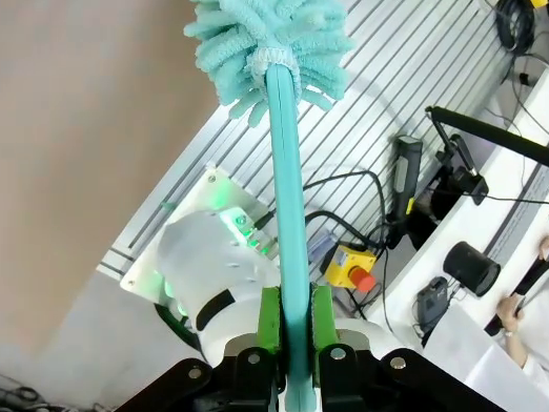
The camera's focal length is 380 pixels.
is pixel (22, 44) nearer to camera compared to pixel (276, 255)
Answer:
Yes.
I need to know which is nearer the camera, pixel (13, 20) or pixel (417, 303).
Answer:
pixel (13, 20)
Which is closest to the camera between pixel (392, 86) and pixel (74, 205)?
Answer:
pixel (74, 205)
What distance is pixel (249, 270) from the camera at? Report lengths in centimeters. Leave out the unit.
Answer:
47.4
